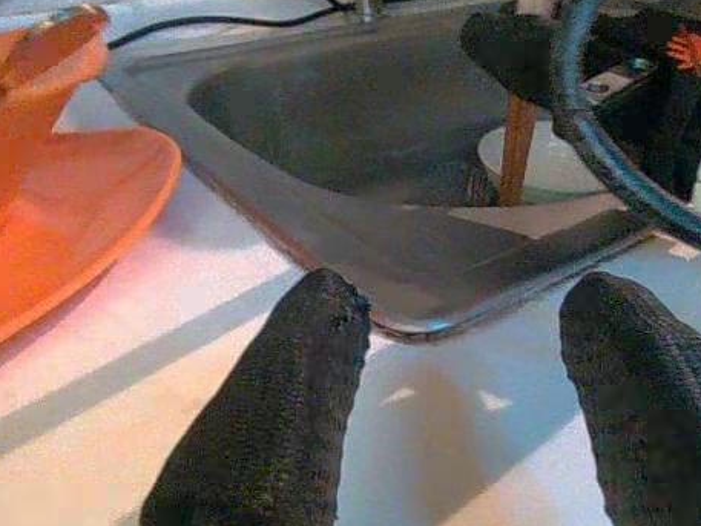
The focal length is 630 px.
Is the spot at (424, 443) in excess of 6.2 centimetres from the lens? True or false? True
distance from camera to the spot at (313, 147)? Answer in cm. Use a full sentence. Measured from the camera, the spot at (313, 147) is 55 centimetres away.
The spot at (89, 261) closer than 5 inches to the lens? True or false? False
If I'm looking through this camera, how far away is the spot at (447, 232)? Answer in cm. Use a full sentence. The distance from the camera to the spot at (447, 232) is 22 centimetres.
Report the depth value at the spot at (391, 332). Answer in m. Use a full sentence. The range from the camera to the spot at (391, 332) is 0.17 metres.
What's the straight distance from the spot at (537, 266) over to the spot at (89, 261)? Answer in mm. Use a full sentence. The actual distance between the spot at (537, 266) and the spot at (89, 261) is close to 141 millimetres.
